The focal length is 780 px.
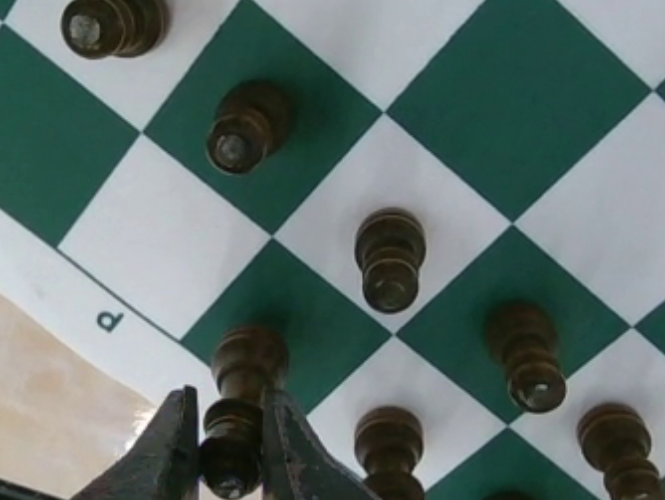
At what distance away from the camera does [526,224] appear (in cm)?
17.3

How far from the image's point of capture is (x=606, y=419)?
0.184 metres

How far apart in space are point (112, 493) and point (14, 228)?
0.110 m

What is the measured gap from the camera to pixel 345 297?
0.598 feet

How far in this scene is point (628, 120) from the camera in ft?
0.537

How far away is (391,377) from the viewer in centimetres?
18.9

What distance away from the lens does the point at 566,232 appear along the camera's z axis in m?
0.173

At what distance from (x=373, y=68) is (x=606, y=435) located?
98 millimetres

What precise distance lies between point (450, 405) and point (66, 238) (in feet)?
0.331

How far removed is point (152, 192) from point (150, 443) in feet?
0.262

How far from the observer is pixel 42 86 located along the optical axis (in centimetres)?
16.8

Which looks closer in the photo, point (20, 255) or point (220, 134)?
point (220, 134)

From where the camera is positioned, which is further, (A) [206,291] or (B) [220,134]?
(A) [206,291]

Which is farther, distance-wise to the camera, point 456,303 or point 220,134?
point 456,303

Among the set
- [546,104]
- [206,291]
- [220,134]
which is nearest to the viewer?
[220,134]

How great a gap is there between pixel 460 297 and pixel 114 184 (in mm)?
83

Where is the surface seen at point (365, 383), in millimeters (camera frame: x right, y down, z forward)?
(8, 33, 190)

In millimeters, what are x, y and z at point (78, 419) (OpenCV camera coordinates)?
(-68, 45, 202)

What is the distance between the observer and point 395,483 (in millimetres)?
171

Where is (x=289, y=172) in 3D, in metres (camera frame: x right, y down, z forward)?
(-0.010, -0.017, 0.172)

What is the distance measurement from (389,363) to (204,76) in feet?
0.258

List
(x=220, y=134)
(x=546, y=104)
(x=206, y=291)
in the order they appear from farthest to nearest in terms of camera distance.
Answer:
(x=206, y=291) > (x=546, y=104) > (x=220, y=134)

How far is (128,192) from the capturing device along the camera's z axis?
0.176 metres
